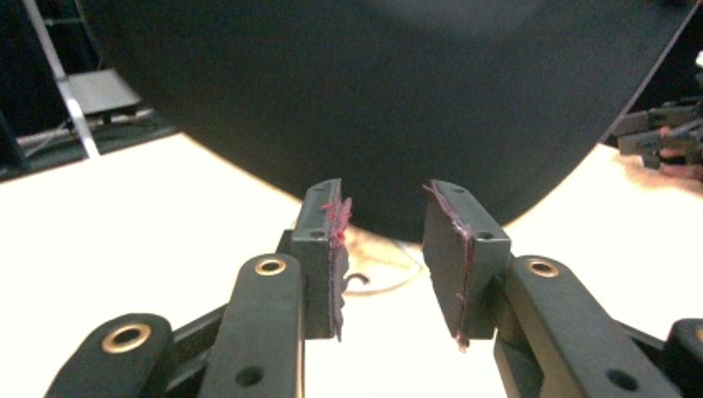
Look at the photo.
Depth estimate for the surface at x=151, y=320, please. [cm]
About 6.1 cm from the camera.
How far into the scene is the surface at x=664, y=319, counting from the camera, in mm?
Estimated at 281 mm.
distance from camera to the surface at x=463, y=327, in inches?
Around 3.2 in.
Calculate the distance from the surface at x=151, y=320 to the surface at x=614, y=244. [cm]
About 41.5 cm, straight-line.
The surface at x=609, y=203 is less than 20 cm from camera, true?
no
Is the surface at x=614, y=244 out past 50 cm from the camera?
no
